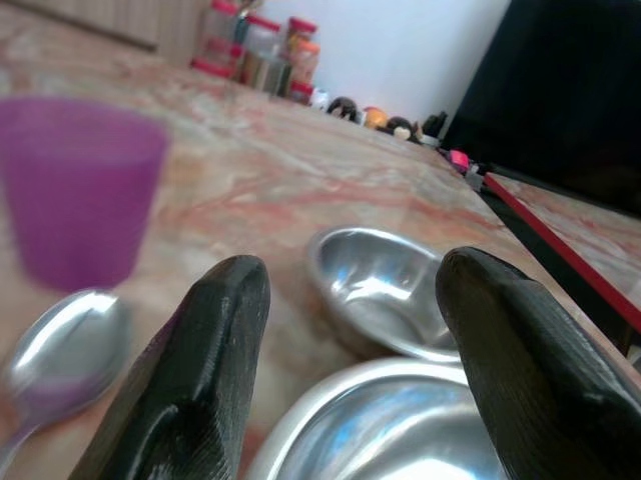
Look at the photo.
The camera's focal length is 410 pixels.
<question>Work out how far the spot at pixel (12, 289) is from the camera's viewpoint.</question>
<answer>~19.7 cm</answer>
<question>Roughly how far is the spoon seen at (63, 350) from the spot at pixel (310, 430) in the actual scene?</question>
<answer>~10.1 cm</answer>
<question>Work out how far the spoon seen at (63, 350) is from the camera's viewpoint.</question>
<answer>~15.6 cm</answer>
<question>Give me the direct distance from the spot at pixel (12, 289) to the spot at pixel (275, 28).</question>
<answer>~123.4 cm</answer>
